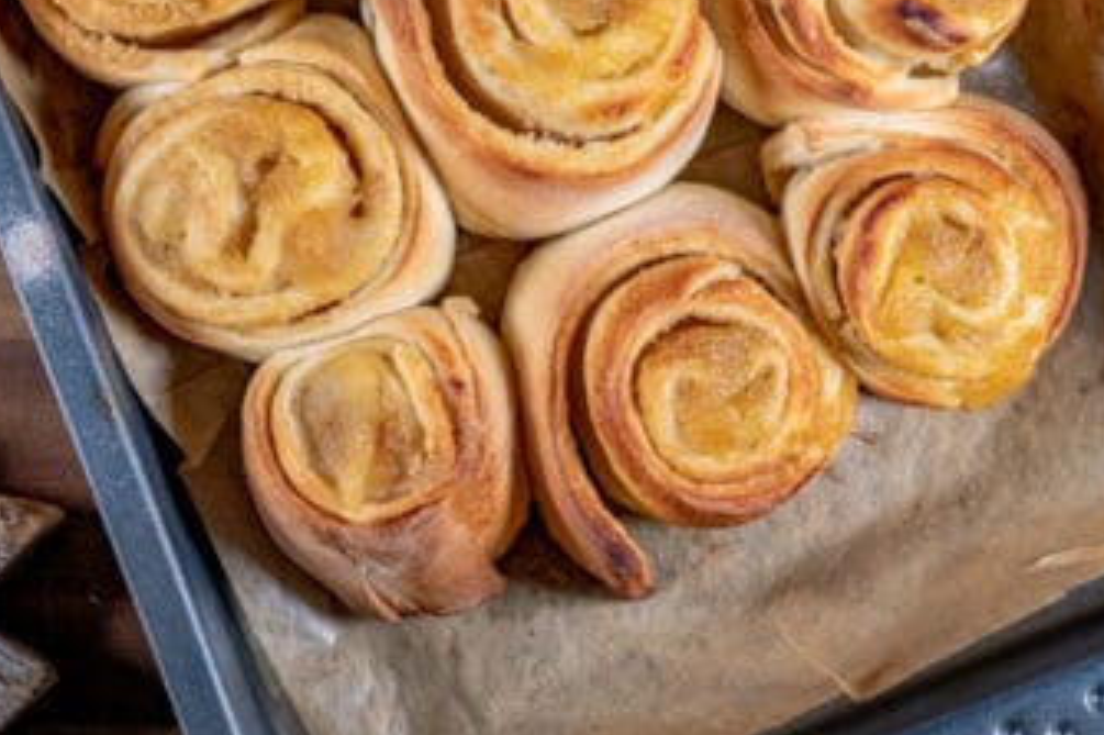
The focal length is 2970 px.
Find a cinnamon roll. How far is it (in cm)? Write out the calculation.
Pixel: (667, 377)
Opposite edges: (637, 594), (693, 182)
Size in pixels = √((693 − 637)² + (594 − 182)²) = 416 px
Real size ≈ 8.1 cm
Distance = focal length × real size / size in pixels = 2970 × 8.1 / 416 = 57.8 cm
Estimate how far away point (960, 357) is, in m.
0.58
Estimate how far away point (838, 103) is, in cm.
59.0
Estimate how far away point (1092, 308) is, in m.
0.60
